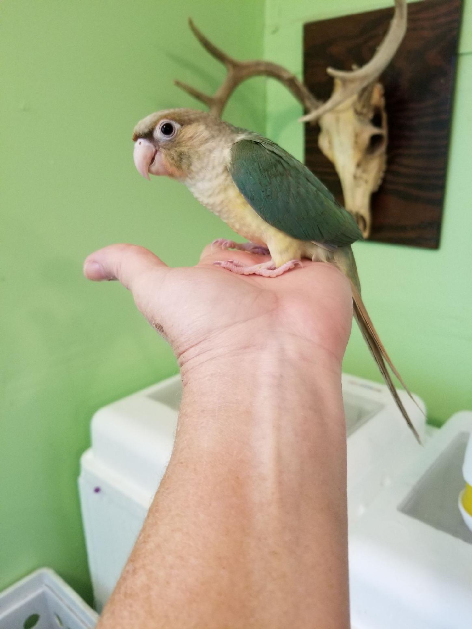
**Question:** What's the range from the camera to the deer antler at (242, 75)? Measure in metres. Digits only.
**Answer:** 0.829

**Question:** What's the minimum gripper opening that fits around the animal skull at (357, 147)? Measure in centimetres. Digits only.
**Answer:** 10.1

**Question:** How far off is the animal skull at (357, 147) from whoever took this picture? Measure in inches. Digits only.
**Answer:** 33.0

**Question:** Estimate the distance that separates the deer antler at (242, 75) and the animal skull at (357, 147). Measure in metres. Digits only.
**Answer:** 0.206

